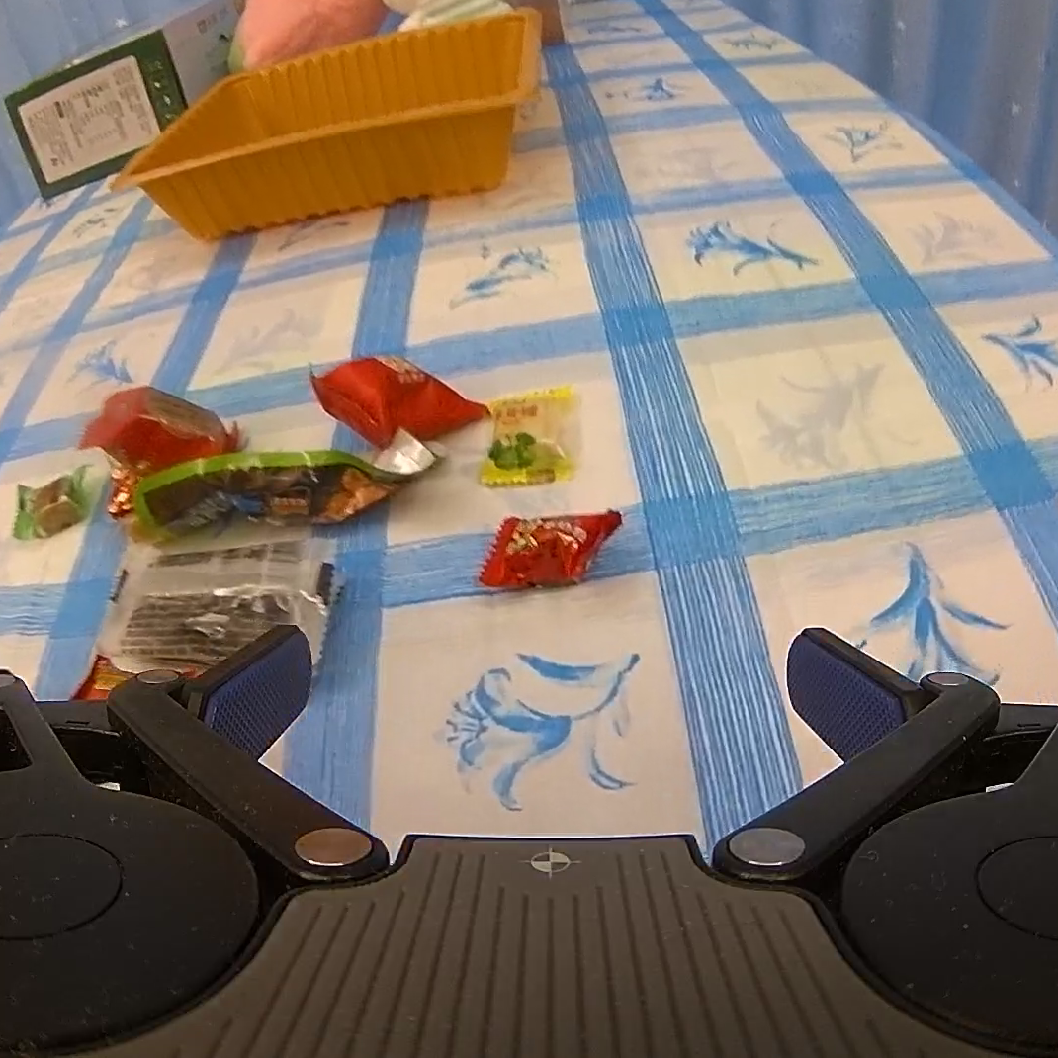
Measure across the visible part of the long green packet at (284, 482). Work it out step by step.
Physical span: about 2.5 cm
Endpoints: (281, 452), (290, 522)
Apparent span = sqrt((290 - 281)^2 + (522 - 452)^2) = 71 px
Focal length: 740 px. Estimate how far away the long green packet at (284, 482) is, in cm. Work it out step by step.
Distance = focal length * physical span / apparent span = 740 * 2.5 / 71 = 26.1 cm
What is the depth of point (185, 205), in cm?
40.7
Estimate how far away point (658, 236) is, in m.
0.362
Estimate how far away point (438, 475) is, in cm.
27.0
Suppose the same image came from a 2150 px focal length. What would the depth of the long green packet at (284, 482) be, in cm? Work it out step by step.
Distance = focal length * physical span / apparent span = 2150 * 2.5 / 71 = 75.7 cm
